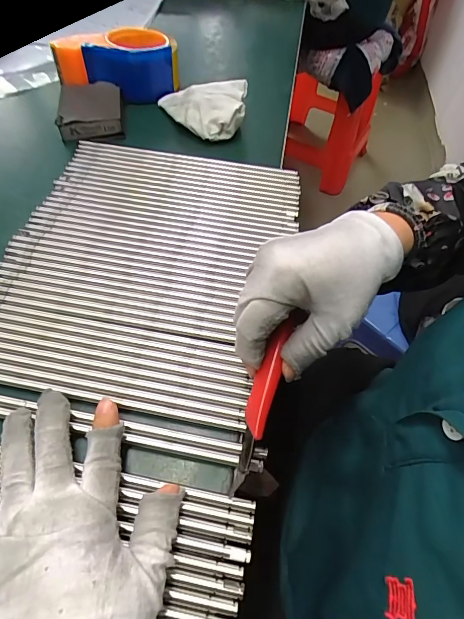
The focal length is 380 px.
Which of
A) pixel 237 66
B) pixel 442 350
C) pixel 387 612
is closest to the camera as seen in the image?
pixel 387 612

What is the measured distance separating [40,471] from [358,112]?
1398mm

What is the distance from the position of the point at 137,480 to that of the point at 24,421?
0.081 metres

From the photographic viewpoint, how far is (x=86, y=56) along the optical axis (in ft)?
1.440

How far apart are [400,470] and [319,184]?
1401 millimetres

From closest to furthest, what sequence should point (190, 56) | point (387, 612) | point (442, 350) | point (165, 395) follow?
point (387, 612)
point (442, 350)
point (165, 395)
point (190, 56)

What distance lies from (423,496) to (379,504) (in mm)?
40

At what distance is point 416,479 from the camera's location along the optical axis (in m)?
0.177

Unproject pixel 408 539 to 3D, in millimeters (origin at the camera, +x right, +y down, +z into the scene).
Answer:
(77, 100, 167)

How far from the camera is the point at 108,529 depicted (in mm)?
205

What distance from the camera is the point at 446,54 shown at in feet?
5.791

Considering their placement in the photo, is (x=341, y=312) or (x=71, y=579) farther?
(x=341, y=312)

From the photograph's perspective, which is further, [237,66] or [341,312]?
[237,66]

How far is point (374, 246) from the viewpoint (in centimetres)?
23.4

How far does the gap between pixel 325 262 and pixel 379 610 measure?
17.0 cm

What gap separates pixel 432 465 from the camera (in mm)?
171

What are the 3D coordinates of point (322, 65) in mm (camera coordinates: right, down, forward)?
(280, -757, 1192)

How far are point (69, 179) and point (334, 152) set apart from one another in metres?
1.207

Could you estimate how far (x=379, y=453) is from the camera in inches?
8.88

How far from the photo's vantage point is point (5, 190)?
38.7 centimetres

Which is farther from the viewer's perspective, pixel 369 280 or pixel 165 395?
pixel 165 395

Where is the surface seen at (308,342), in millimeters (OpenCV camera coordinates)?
(47, 21, 237)

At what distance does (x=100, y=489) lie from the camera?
0.708 ft
